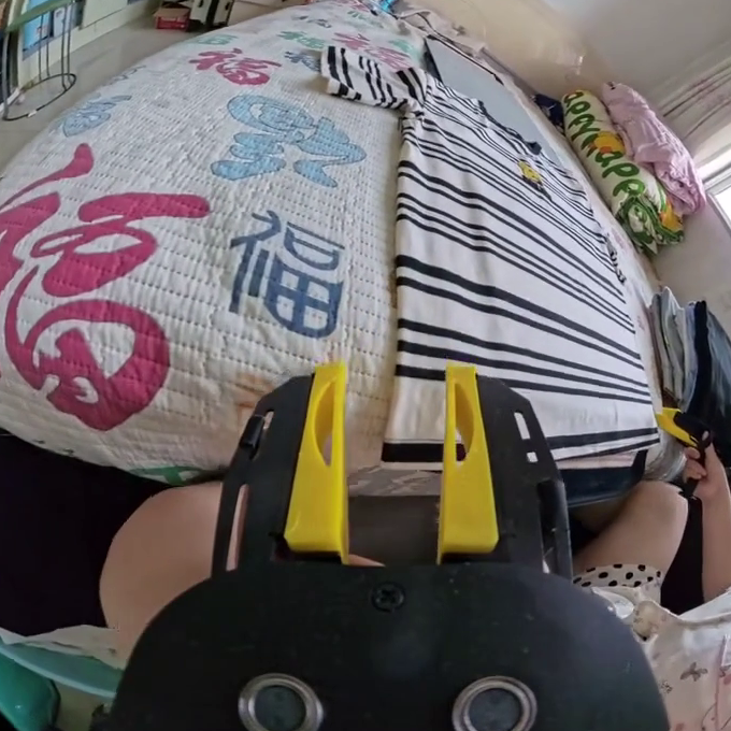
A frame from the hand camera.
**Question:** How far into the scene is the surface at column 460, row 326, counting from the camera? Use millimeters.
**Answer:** 277 mm.

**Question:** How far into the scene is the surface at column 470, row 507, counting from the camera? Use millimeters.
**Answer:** 66 mm.

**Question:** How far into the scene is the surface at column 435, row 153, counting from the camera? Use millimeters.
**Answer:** 385 mm.

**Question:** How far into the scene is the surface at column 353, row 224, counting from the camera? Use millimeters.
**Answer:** 275 mm.

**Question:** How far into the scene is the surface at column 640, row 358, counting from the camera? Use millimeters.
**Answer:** 511 mm.

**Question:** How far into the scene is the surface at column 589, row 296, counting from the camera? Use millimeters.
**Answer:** 449 mm.

